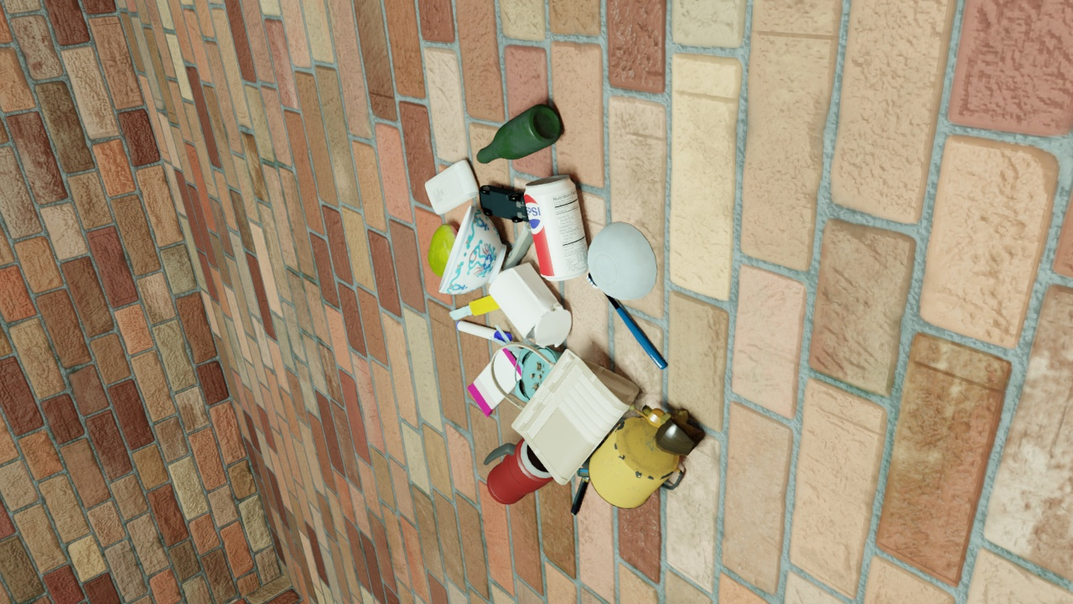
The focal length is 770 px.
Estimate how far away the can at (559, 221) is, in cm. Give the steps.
Edge pixels: (547, 177), (567, 280)
Actual size parallel to the image plane ≈ 14.3 cm
Size in the image = √((567 - 547)² + (280 - 177)²) = 105 px
Distance from the camera = focal length · actual size / size in the image = 770 · 14.3 / 105 = 104.9 cm
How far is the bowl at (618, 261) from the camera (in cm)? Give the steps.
Edge pixels: (621, 221), (621, 300)
Actual size parallel to the image plane ≈ 10.3 cm
Size in the image = 300 - 221 = 79 px
Distance from the camera = focal length · actual size / size in the image = 770 · 10.3 / 79 = 100.4 cm
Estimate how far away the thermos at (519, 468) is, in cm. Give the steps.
Edge pixels: (488, 490), (538, 459)
Actual size parallel to the image plane ≈ 10.3 cm
Size in the image = √((538 - 488)² + (490 - 459)²) = 59 px
Distance from the camera = focal length · actual size / size in the image = 770 · 10.3 / 59 = 134.4 cm
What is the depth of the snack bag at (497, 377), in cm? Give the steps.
Edge pixels: (515, 357), (476, 404)
Actual size parallel to the image plane ≈ 10.9 cm
Size in the image = √((515 - 476)² + (404 - 357)²) = 61 px
Distance from the camera = focal length · actual size / size in the image = 770 · 10.9 / 61 = 137.6 cm
